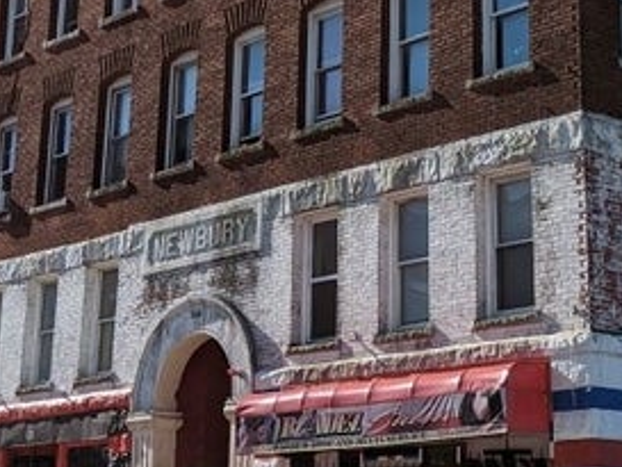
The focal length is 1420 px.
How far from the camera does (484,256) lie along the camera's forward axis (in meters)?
18.1

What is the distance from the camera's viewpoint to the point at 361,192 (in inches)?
789

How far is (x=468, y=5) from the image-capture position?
62.7 ft

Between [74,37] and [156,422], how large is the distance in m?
8.21

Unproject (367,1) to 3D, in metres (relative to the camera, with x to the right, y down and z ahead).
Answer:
(0.84, -3.41, 20.77)

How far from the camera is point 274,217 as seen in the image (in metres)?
21.4

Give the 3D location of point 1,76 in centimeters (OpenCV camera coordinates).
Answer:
(-626, -319, 2913)

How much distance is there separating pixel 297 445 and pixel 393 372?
160 centimetres

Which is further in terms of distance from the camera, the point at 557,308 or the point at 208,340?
the point at 208,340

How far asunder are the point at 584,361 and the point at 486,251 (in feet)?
7.69

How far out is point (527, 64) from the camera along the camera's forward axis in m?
17.9

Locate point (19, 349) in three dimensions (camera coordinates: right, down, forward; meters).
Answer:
(-5.37, 2.13, 26.77)

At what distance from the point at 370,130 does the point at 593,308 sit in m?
5.00

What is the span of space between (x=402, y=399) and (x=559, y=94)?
4.26m

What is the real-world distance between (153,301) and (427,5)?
7.02m

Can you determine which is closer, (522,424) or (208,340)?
(522,424)

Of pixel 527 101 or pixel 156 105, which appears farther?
pixel 156 105

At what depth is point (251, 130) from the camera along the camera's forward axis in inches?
904

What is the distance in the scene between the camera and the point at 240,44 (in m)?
23.5

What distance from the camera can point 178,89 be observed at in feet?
81.1

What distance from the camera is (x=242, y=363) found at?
840 inches
